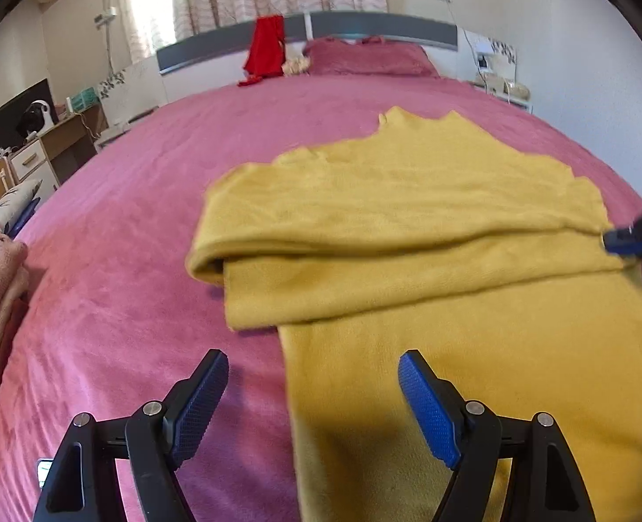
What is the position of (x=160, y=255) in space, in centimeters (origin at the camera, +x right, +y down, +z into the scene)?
(-12.1, -0.6, 18.2)

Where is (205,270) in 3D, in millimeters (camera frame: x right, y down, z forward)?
(-63, 4, 140)

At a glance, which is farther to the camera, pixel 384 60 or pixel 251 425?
pixel 384 60

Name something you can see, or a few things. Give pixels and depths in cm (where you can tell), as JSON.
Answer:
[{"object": "red garment", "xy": [265, 48], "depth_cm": 107.3}, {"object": "nightstand", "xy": [522, 105]}, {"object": "pink pillow", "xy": [366, 57], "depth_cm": 103.0}, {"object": "pink bed", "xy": [137, 228], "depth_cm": 21.4}, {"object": "yellow sweater", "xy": [401, 228], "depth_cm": 16.0}]

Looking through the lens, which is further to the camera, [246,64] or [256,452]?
[246,64]

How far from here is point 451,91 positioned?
0.69 meters

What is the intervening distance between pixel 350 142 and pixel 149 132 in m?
0.63

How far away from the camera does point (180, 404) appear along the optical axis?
0.07 m

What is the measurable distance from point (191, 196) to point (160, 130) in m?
0.51

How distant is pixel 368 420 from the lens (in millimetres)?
97

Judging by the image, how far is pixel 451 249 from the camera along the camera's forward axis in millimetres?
156

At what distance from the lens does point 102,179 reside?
36.8 centimetres

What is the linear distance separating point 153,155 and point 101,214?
17.9cm

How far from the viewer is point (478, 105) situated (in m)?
0.54

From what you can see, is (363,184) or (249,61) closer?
(363,184)

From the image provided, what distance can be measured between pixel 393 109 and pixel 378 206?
260 millimetres

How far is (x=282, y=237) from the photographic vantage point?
141 mm

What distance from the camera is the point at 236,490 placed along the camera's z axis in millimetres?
78
